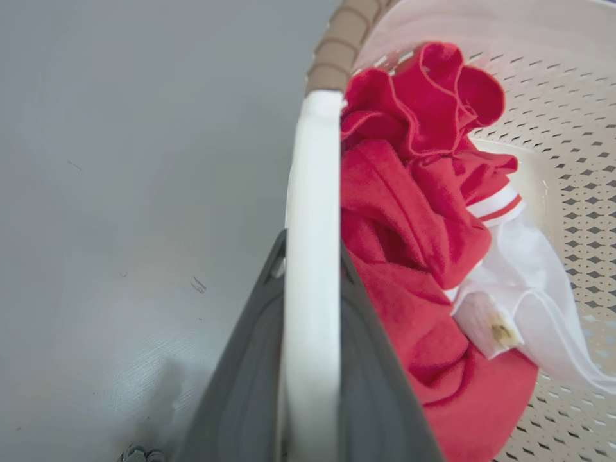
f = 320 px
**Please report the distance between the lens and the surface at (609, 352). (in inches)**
Depth: 8.8 in.

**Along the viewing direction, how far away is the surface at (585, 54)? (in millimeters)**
Depth: 163 mm.

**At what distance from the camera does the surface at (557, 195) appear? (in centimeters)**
I'd estimate 26.1 cm.

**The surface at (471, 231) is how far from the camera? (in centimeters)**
Roughly 11.7 cm.

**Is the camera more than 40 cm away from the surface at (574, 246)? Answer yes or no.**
No

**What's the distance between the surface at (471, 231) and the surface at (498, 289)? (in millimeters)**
Close to 40 mm.

